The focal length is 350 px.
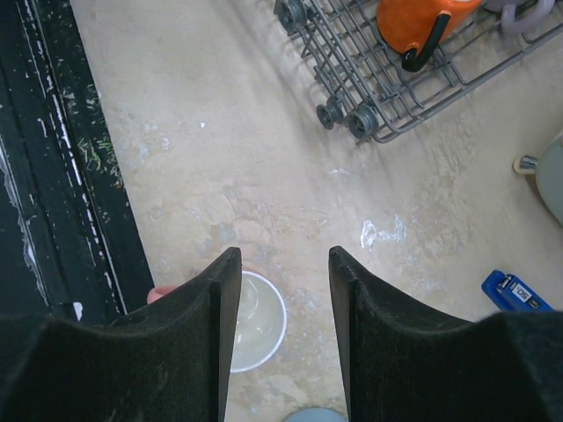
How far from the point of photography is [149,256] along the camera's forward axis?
366 mm

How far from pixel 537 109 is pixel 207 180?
43.8 centimetres

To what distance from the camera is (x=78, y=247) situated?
1.152 feet

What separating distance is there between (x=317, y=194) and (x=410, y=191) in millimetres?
116

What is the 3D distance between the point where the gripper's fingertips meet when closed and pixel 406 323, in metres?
0.09

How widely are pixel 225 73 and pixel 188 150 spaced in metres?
0.10

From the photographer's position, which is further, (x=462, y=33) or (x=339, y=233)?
(x=462, y=33)

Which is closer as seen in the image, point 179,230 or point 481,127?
point 179,230

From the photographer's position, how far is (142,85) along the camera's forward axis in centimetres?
37.2

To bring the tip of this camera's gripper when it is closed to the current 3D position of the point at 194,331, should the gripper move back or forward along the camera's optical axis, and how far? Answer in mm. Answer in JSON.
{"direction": "back", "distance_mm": 75}

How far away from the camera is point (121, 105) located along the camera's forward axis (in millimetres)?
368

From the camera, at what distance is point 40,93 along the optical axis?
35.2 centimetres

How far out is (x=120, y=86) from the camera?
0.37 meters

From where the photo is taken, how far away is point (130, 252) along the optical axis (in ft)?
1.20

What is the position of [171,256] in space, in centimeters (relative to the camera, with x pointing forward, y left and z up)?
(36.9, 12.5, -4.4)

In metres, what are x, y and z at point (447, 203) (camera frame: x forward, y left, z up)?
(0.425, -0.198, 0.015)

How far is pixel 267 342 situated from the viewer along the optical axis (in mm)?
286

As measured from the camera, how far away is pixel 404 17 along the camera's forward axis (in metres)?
0.37

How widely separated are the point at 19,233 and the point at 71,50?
7.89 inches

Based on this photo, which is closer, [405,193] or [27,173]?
[27,173]

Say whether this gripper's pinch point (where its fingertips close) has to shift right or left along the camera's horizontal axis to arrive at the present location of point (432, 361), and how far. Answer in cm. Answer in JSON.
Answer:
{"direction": "right", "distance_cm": 2.2}

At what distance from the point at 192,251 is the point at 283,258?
0.330 ft

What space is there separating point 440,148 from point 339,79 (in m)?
0.17

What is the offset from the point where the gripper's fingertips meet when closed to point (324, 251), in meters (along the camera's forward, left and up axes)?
(0.247, -0.043, -0.025)

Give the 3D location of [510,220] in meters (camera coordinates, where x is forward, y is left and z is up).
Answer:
(0.439, -0.286, -0.006)
